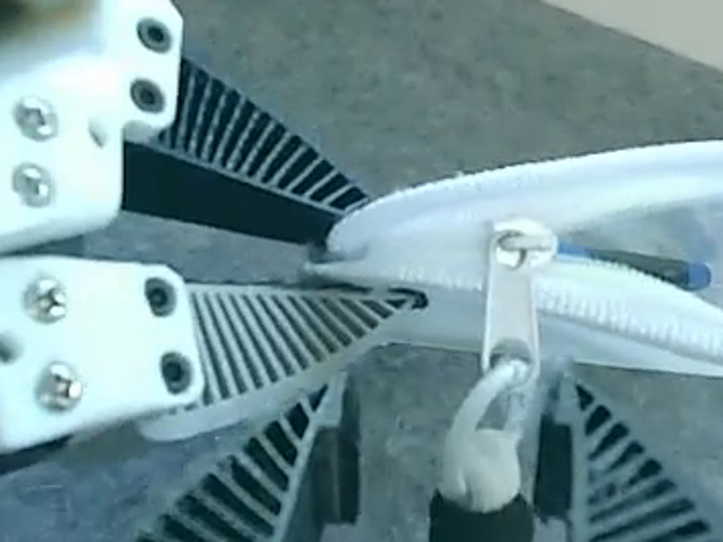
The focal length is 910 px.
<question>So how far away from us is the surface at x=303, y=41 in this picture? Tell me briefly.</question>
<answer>Roughly 46.1 cm.</answer>
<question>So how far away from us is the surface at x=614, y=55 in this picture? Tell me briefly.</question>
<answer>Roughly 48.6 cm.</answer>
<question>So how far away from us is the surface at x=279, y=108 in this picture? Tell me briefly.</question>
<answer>Roughly 42.2 cm.</answer>
